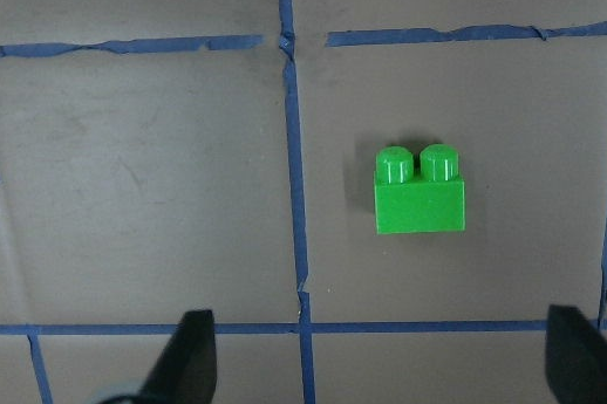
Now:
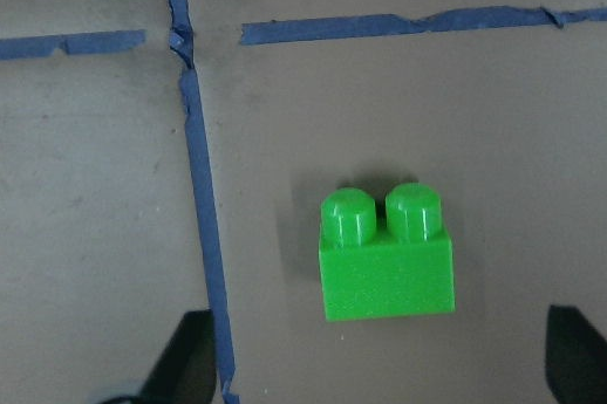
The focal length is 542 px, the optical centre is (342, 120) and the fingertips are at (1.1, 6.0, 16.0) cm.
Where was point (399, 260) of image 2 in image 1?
[428, 193]
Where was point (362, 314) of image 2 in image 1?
[402, 229]
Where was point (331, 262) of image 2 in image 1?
[381, 193]
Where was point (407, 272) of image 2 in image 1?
[433, 201]
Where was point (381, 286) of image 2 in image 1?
[415, 210]
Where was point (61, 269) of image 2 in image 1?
[192, 197]
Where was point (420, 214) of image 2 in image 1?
[443, 163]
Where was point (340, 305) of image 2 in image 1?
[387, 222]
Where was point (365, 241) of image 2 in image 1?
[405, 180]
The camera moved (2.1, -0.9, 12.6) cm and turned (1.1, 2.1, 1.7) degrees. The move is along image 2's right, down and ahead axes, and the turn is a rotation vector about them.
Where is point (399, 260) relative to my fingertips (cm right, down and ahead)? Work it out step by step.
In image 1: (428, 193)
Lens distortion: small
Without the rotation = (428, 193) rotated by (-1.1, -2.1, -1.7) degrees = (410, 201)
Shift in y = 201 − 260 = -59 px
Pixels from centre = 201 − 120 = 81 px
Depth = (focal length × move down − pixels from centre × move ahead) ÷ shift = (542 × (-0.9) − 81 × 12.6) ÷ (-59) = (-487.8 − 1020.6) ÷ (-59) = -1508.4 ÷ (-59) = 25.6 cm
Right of the camera = (x − centre x) × depth ÷ focal length = (399 − 342) × 25.6 ÷ 542 = 2.7 cm
Down from the camera = (y − centre y) × depth ÷ focal length = (260 − 120) × 25.6 ÷ 542 = 6.6 cm
From the fingertips = (right, down, depth) − fingertips = (2.7, 6.6, 25.6) − (1.1, 6.0, 16.0) = (1.6, 0.6, 9.6) cm
Between the fingers? no
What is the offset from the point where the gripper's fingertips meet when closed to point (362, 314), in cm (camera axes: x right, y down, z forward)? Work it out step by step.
In image 1: (402, 229)
Lens distortion: small
Without the rotation = (402, 229) rotated by (-1.1, -2.1, -1.7) degrees = (386, 238)
Shift in y = 238 − 314 = -76 px
Pixels from centre = 238 − 120 = 118 px
Depth = (focal length × move down − pixels from centre × move ahead) ÷ shift = (542 × (-0.9) − 118 × 12.6) ÷ (-76) = (-487.8 − 1486.8) ÷ (-76) = -1974.6 ÷ (-76) = 26.0 cm
Right of the camera = (x − centre x) × depth ÷ focal length = (362 − 342) × 26.0 ÷ 542 = 1.0 cm
Down from the camera = (y − centre y) × depth ÷ focal length = (314 − 120) × 26.0 ÷ 542 = 9.3 cm
From the fingertips = (right, down, depth) − fingertips = (1.0, 9.3, 26.0) − (1.1, 6.0, 16.0) = (-0.1, 3.3, 10.0) cm
Between the fingers? no
